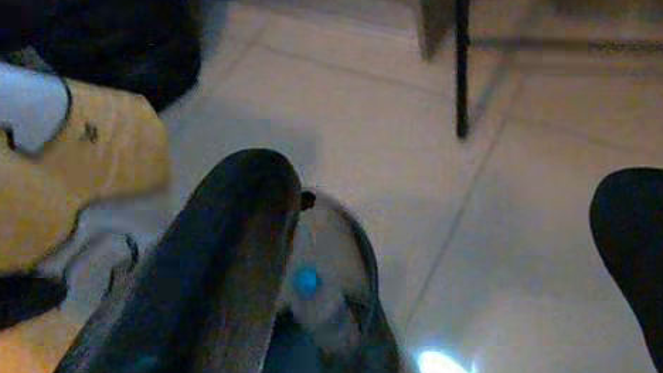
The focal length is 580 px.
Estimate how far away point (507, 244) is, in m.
0.846
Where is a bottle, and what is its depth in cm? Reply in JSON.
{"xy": [319, 308], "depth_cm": 65.8}
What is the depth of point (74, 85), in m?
0.560
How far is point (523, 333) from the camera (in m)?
0.769
